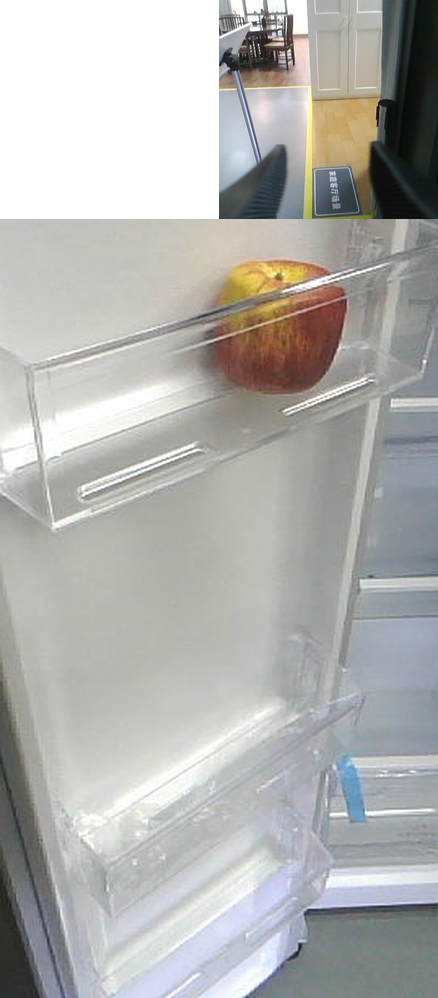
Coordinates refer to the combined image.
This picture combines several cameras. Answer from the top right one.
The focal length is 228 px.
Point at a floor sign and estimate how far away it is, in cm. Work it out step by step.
Position in the image: (336, 190)
Endpoints: (313, 193), (356, 191)
Size in pixels = √((356 − 313)² + (193 − 191)²) = 43 px
Real size ≈ 29.5 cm
Distance from the camera = focal length × real size / size in pixels = 228 × 29.5 / 43 = 156.4 cm
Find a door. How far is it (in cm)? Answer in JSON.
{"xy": [365, 55], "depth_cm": 280.0}
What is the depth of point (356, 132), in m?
2.246
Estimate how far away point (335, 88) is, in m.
2.962
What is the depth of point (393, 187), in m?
0.088
